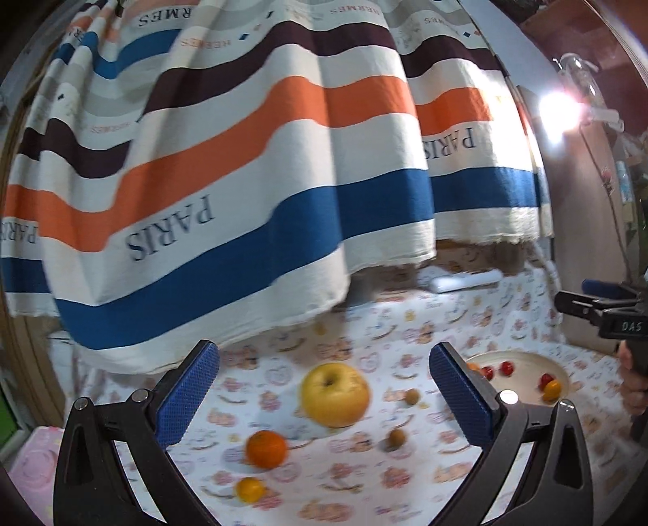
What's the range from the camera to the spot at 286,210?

0.225 meters.

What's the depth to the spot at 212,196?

0.259 meters.

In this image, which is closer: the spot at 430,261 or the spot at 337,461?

The spot at 337,461.

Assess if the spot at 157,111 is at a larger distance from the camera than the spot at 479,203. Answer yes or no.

No.

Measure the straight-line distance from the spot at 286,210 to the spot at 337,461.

0.275 meters.

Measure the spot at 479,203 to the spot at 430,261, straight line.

0.184 meters.

